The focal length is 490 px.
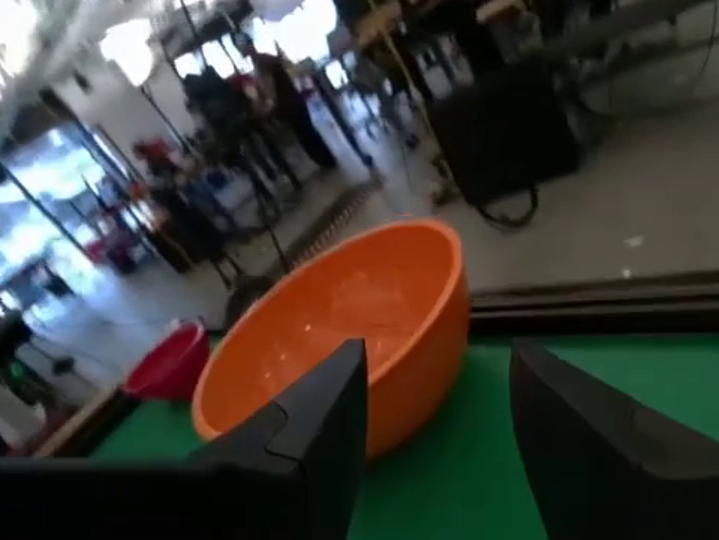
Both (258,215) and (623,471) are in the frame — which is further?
(258,215)

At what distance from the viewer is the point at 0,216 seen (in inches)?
165.44

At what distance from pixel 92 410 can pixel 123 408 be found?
0.247ft

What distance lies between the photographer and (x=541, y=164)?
2400 mm

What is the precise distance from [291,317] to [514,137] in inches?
87.29

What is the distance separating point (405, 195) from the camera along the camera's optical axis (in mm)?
3481

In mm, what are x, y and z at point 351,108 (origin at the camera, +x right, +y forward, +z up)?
(-69, 4413, 1453)

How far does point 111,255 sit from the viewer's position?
459.5cm

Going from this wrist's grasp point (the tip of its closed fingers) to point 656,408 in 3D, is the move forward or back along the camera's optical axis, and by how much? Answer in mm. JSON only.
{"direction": "forward", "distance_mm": 148}

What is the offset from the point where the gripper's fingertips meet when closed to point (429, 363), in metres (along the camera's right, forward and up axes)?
(0.022, 0.170, -0.035)

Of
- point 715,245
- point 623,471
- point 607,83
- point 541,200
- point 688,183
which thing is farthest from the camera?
point 607,83

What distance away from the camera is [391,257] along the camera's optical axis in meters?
0.406

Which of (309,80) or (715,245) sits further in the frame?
(309,80)

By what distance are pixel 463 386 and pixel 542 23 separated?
2597mm

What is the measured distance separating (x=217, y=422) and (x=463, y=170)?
2341mm

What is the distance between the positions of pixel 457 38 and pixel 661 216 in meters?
1.522

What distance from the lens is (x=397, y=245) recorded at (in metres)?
0.399

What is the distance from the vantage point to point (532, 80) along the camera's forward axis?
2.247m

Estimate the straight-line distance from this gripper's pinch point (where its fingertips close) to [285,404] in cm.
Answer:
4.5

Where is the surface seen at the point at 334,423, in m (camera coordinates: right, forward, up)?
(-0.003, 0.070, -0.022)

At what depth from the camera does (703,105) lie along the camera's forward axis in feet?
7.294

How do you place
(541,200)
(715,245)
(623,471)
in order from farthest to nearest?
1. (541,200)
2. (715,245)
3. (623,471)

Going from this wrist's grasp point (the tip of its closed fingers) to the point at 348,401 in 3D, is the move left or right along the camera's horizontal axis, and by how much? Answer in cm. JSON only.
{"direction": "left", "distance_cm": 2.0}

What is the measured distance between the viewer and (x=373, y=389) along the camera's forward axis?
25.9cm

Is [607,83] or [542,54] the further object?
[607,83]

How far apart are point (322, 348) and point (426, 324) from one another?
173 mm

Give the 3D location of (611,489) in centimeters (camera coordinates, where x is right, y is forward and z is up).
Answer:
(3.3, 6.1, -2.9)
